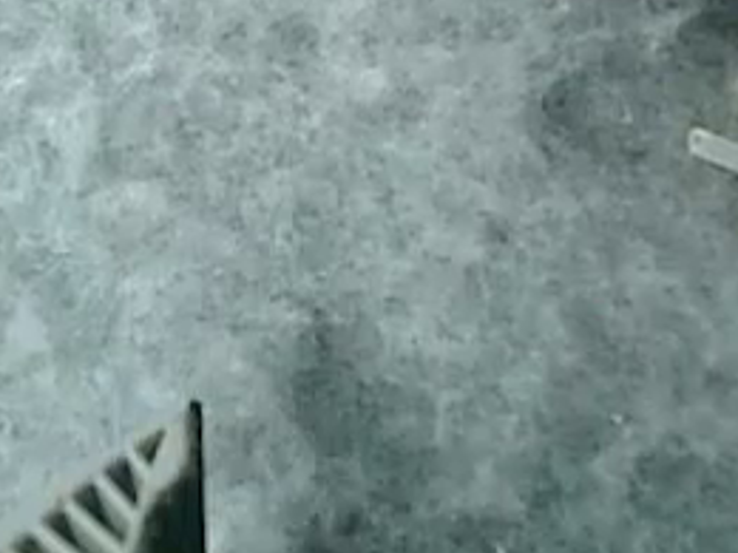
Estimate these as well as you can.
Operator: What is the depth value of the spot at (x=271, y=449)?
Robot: The distance between the camera and the spot at (x=271, y=449) comes out to 149 millimeters.
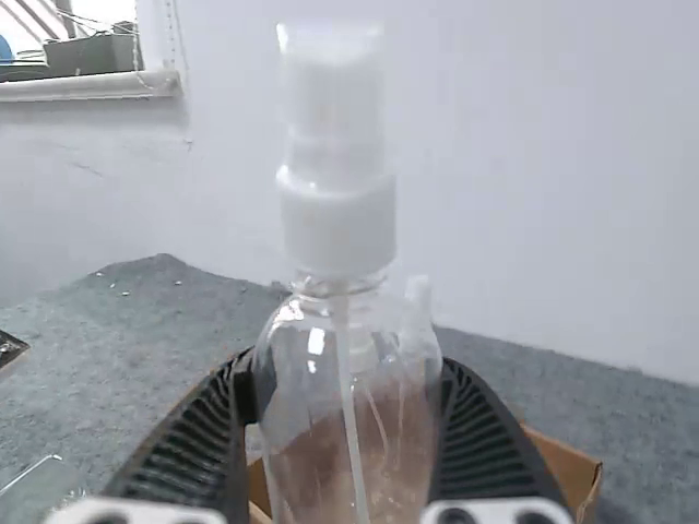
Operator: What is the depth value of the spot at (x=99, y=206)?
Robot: The distance between the camera and the spot at (x=99, y=206) comes out to 809 millimeters.
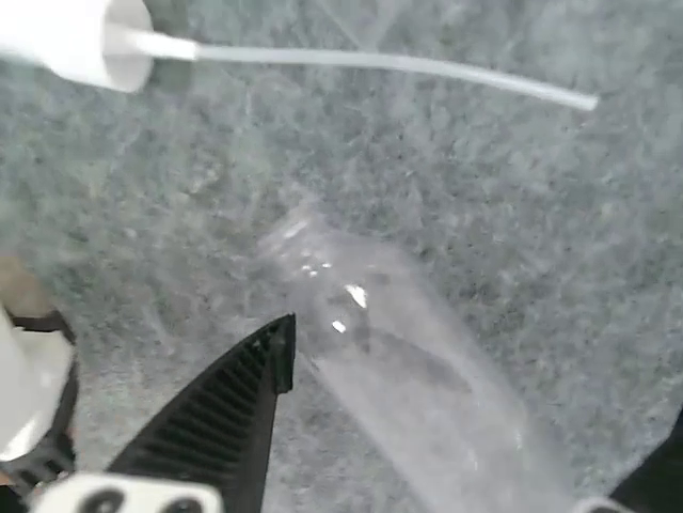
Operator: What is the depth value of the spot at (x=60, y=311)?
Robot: The distance between the camera and the spot at (x=60, y=311) comes out to 172 millimeters.
